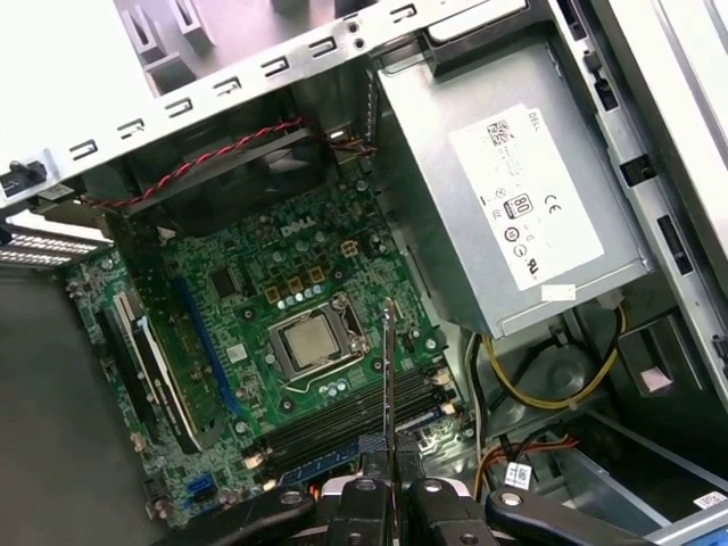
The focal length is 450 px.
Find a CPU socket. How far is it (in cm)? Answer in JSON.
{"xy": [320, 340], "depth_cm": 33.7}
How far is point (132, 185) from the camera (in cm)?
20.6
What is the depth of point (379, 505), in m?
0.101
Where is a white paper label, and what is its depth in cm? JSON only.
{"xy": [512, 162], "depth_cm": 20.4}
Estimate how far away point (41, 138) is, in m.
0.362
